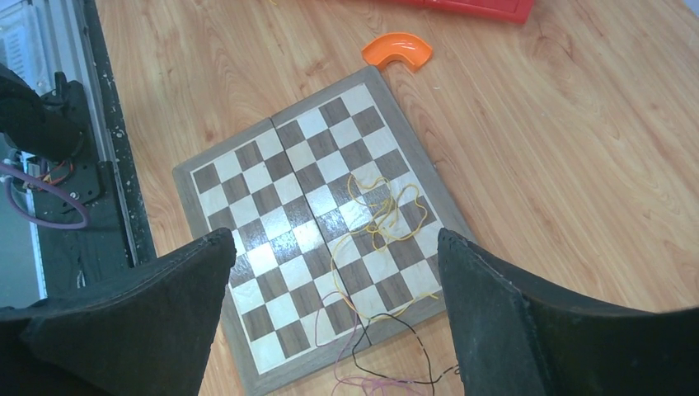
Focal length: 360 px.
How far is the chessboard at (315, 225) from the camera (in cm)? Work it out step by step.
Actual size ≈ 26.8 cm
Opposite edges: (263, 120), (365, 325)
Size in pixels = √((365 - 263)² + (325 - 120)²) = 229 px
Distance = focal length · actual size / size in pixels = 360 · 26.8 / 229 = 42.1 cm
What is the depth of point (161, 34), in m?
0.54
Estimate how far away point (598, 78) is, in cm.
40.4
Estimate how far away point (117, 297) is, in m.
0.08
